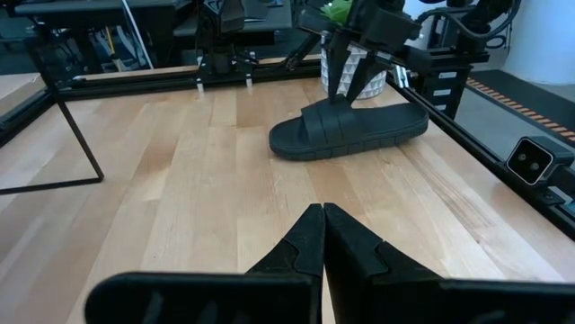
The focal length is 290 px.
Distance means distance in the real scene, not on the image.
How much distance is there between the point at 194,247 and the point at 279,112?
1.047 feet

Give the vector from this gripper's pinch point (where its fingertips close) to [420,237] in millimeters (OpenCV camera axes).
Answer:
(123, 54, 186)

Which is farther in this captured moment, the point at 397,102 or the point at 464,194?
the point at 397,102

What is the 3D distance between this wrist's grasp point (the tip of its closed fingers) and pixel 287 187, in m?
0.26

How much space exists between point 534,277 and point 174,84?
0.69 metres

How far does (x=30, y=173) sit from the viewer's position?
424 millimetres

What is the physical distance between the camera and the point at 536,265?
0.862 feet

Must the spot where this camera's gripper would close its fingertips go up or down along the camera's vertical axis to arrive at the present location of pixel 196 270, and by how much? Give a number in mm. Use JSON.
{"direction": "down", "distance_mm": 81}

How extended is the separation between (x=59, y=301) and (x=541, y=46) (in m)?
3.42

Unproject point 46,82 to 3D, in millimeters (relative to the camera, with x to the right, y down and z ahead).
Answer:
(-257, -87, 303)

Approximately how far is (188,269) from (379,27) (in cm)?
32.2

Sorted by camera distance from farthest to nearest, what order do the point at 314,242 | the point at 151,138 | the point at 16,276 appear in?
the point at 151,138 > the point at 16,276 > the point at 314,242

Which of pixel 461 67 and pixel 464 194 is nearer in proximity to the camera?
pixel 464 194

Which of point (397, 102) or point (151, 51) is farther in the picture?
point (151, 51)

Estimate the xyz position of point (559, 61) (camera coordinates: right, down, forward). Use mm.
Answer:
(2224, -855, 2381)

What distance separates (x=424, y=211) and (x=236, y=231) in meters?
0.21

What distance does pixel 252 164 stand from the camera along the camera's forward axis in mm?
417

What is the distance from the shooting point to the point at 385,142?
41.5cm

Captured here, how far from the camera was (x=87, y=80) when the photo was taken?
698mm

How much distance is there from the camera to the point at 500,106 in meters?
2.22

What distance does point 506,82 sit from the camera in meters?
2.62

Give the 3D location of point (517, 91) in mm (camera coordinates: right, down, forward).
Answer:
(1928, -627, 2442)

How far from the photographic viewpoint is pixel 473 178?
14.52 inches

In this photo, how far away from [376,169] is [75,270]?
0.36 metres

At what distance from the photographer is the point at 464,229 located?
0.990 feet

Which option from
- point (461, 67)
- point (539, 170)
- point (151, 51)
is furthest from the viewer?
point (151, 51)

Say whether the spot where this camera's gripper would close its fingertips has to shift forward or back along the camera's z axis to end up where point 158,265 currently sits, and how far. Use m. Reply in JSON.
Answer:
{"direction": "forward", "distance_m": 0.174}
